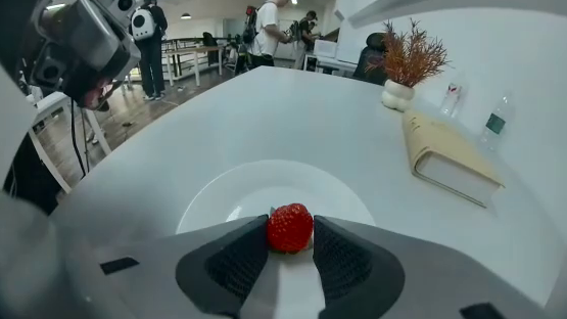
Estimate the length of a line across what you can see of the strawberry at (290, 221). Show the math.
Real span ≈ 3.1 cm
Edges: (290, 203), (290, 253)
Span in the image = 253 - 203 = 50 px
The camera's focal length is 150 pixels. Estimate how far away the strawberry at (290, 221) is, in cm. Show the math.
Depth = focal length · real span / span in the image = 150 · 3.1 / 50 = 9.3 cm
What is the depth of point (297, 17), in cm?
387.5
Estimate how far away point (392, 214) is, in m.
0.128
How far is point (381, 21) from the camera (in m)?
1.207
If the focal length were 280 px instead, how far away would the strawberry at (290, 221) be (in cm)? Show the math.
Depth = focal length · real span / span in the image = 280 · 3.1 / 50 = 17.4 cm
